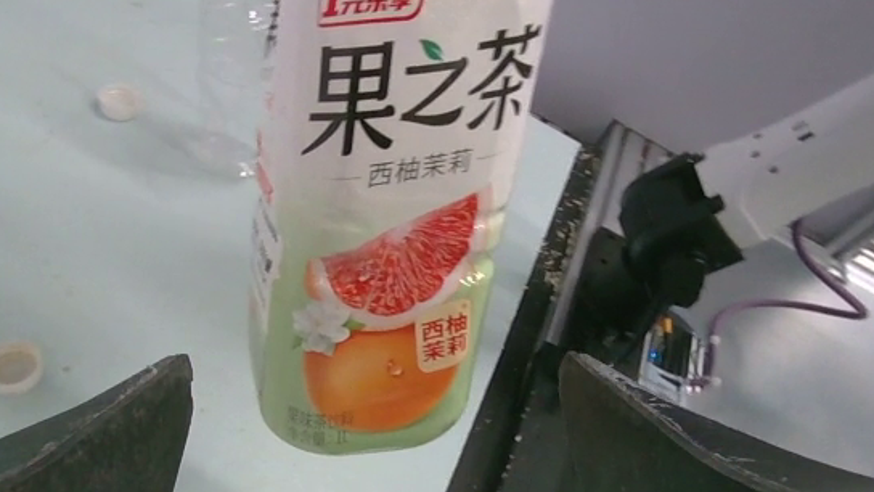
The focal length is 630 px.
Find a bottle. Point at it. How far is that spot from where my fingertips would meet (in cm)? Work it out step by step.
Where the fingertips would meet: pixel (375, 371), depth ≈ 14.9 cm
Bottle: pixel (415, 8), depth ≈ 15.1 cm
Forward = object depth − fingertip depth = 15.1 − 14.9 = 0.2 cm
Right of the fingertips ≈ 1.0 cm
Down from the fingertips ≈ -8.7 cm
Distance = √(forward² + right² + down²) = √(0.2² + 1.0² + (-8.7)²) = 8.8 cm
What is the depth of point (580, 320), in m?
0.535
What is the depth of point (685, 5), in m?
0.650
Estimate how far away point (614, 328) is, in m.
0.534
